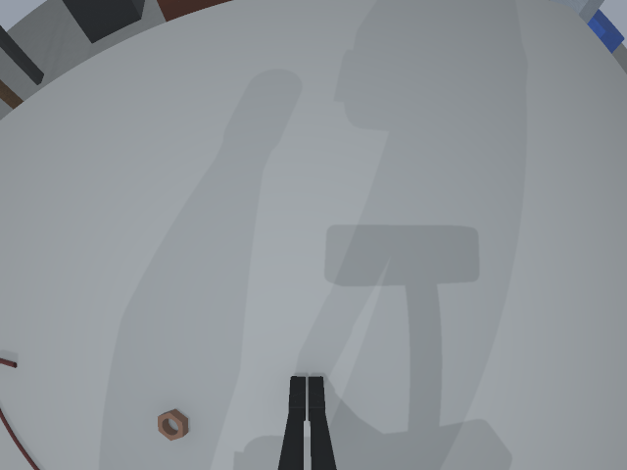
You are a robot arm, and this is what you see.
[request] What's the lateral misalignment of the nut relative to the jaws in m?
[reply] left by 0.080 m
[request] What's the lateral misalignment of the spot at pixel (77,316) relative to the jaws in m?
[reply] left by 0.155 m
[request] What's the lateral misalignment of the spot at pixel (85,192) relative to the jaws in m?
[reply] left by 0.164 m
